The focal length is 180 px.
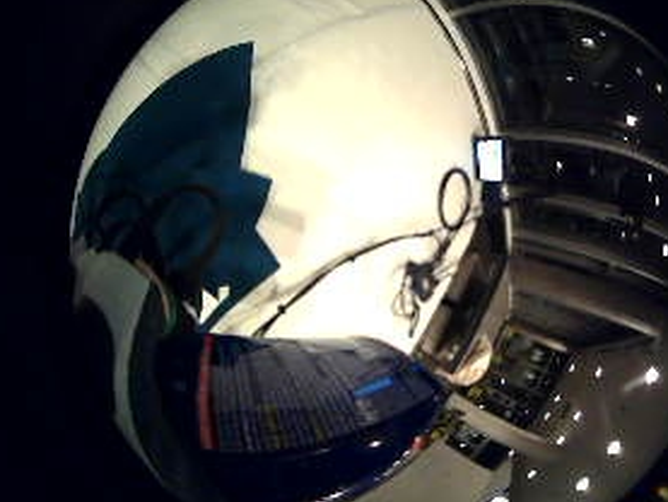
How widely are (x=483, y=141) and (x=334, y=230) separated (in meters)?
0.47

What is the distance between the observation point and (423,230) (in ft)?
1.17

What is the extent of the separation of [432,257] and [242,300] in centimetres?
40.2

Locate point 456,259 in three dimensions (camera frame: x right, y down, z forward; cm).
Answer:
(36.0, 2.8, 46.3)

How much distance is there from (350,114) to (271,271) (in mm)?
246

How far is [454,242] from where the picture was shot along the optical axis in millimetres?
430

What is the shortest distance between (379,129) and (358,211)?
0.14 m

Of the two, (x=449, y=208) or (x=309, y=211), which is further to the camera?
(x=449, y=208)

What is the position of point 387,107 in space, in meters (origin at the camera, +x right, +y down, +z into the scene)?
(0.080, -0.238, 0.238)

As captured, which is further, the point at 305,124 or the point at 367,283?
the point at 367,283

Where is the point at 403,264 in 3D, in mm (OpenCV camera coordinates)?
(144, 29, 361)

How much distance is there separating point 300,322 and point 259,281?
0.323 ft

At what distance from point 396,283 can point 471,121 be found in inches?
19.66

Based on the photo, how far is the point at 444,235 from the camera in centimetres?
39.3

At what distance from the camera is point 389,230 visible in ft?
1.03

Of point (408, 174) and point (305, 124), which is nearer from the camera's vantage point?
point (305, 124)

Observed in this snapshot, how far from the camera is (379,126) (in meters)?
0.24

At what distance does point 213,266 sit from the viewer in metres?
0.20

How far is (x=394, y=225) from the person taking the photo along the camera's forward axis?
1.039 ft

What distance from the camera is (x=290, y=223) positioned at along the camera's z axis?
237mm

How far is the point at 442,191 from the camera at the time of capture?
1.122 ft
